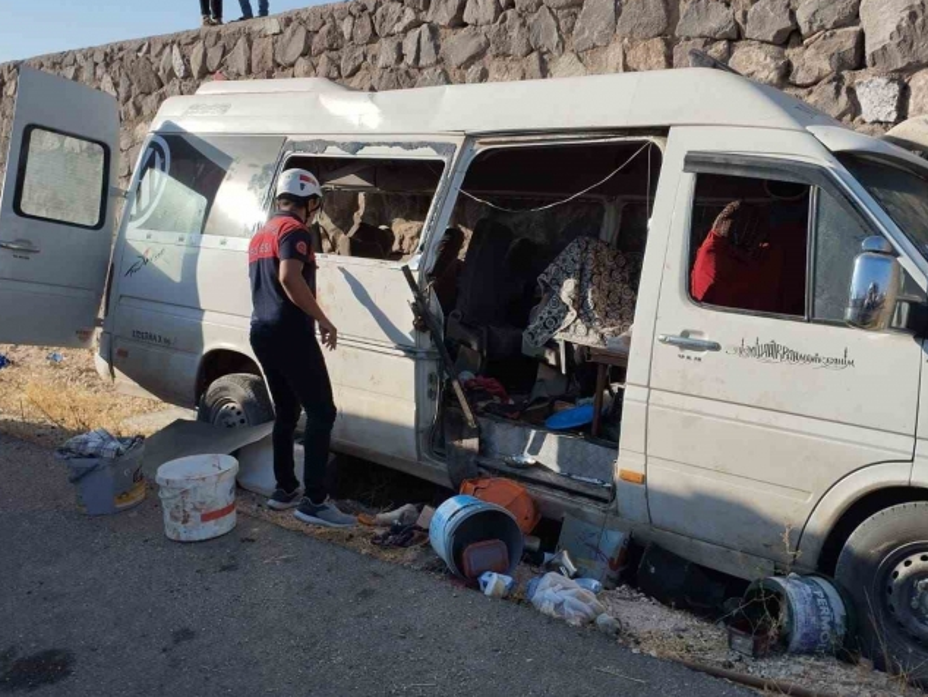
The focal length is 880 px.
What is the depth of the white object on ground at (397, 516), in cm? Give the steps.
Endpoints: (375, 516), (419, 513)
True size: about 24.6 cm
Size in pixels = sqrt((419 - 375)^2 + (516 - 513)^2) = 44 px
Depth = focal length * true size / size in pixels = 880 * 24.6 / 44 = 492.0 cm
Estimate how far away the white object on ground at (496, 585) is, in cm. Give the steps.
Endpoints: (478, 583), (514, 583)
True size: about 16.2 cm
Size in pixels = 514 - 478 = 36 px
Depth = focal length * true size / size in pixels = 880 * 16.2 / 36 = 396.0 cm
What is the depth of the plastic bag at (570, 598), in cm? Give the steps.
Endpoints: (530, 582), (603, 612)
True size: about 34.6 cm
Size in pixels = sqrt((603 - 530)^2 + (612 - 582)^2) = 79 px
Depth = focal length * true size / size in pixels = 880 * 34.6 / 79 = 385.4 cm
